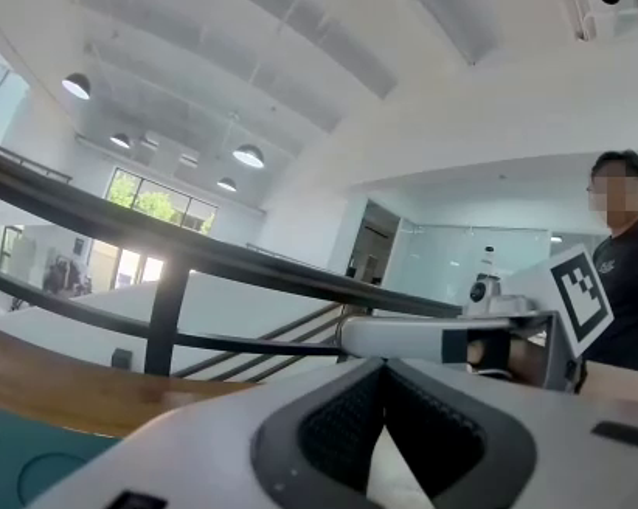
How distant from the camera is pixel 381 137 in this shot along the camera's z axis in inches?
109.88

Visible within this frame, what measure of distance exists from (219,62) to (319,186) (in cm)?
267.8

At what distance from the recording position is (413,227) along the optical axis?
13.877 ft

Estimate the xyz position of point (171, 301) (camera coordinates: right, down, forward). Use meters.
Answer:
(-0.318, 0.100, 0.482)

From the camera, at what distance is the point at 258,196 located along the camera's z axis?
6362mm

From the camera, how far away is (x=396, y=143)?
249.6cm

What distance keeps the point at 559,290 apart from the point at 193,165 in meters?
6.79

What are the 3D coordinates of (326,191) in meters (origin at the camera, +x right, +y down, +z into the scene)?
(0.106, -1.021, 3.747)

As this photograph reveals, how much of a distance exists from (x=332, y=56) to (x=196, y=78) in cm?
267.2

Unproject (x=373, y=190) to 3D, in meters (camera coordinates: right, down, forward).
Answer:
(0.710, -0.875, 3.012)

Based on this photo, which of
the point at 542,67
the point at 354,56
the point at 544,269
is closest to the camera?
the point at 544,269

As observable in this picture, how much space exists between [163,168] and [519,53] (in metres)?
7.03

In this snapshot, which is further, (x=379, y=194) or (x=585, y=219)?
(x=379, y=194)

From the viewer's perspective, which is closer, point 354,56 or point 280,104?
point 354,56

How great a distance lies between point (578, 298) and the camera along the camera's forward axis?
9.0cm

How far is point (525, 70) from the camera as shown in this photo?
120.2 cm

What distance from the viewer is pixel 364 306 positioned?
29.38 inches

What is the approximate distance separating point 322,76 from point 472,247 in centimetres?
356.9

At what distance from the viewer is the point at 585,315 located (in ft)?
0.28

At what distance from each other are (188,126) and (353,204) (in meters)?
4.61

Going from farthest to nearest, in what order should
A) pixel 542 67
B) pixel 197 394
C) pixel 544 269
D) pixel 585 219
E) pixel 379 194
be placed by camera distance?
pixel 379 194, pixel 585 219, pixel 542 67, pixel 197 394, pixel 544 269

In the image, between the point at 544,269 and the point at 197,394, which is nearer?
the point at 544,269

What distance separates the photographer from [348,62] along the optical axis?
265.2 centimetres
